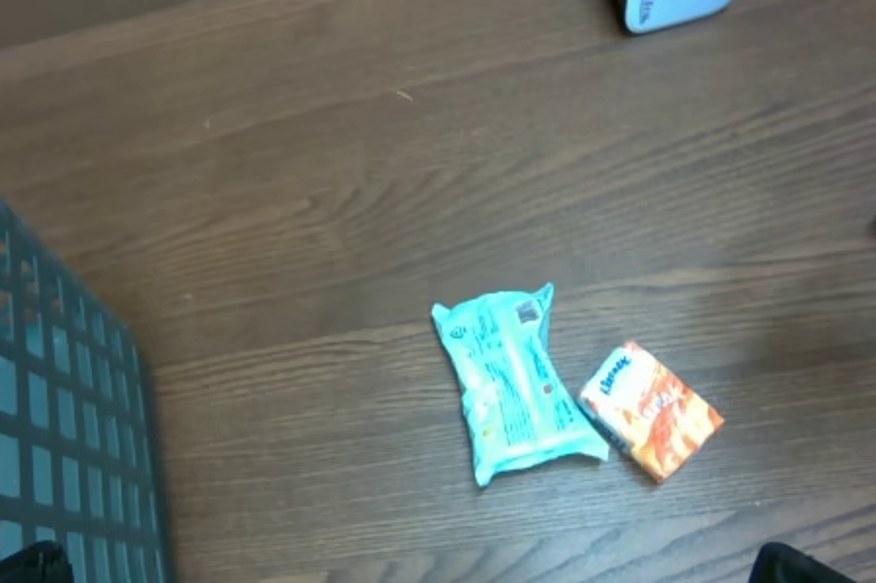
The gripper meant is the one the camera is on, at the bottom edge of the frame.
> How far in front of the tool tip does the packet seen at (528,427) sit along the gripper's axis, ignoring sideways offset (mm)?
261 millimeters
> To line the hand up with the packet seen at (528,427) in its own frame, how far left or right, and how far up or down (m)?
Right by 0.08 meters; down by 0.14 meters
